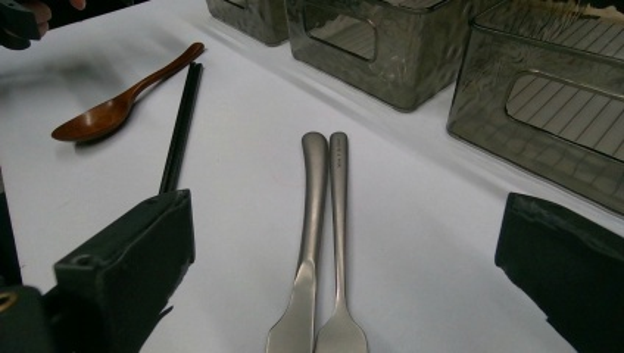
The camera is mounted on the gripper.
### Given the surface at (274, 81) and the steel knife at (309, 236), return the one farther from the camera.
surface at (274, 81)

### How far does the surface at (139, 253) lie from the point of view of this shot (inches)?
2.5

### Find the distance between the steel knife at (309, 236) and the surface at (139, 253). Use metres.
0.120

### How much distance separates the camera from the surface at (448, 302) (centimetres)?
14.8

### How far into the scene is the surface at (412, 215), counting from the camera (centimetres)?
18.3

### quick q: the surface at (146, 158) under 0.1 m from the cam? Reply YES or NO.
NO

